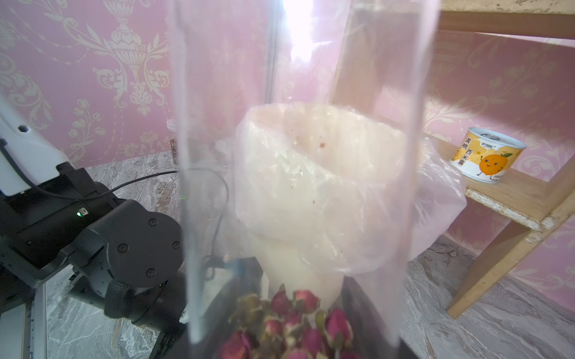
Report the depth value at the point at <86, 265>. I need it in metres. 0.171m
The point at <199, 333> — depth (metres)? 0.063m
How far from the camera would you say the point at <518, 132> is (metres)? 0.416m
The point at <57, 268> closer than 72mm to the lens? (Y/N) N
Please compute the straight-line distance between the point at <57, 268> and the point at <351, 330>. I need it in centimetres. 24.6cm
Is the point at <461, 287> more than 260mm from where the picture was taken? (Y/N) Y
